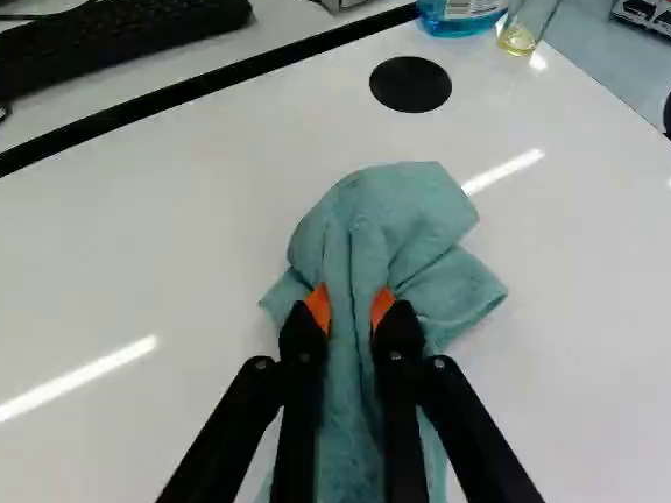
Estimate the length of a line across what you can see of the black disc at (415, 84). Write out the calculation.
Actual size ≈ 9.0 cm
Endpoints: (369, 84), (451, 84)
Size in pixels = 451 − 369 = 82 px
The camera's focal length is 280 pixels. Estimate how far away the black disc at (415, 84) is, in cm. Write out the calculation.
Depth = focal length × actual size ÷ size in pixels = 280 × 9.0 ÷ 82 = 30.7 cm
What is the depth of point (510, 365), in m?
0.19
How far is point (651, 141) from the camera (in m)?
0.27
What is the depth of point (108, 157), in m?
0.27
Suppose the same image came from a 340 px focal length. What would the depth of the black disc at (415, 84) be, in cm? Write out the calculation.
Depth = focal length × actual size ÷ size in pixels = 340 × 9.0 ÷ 82 = 37.3 cm
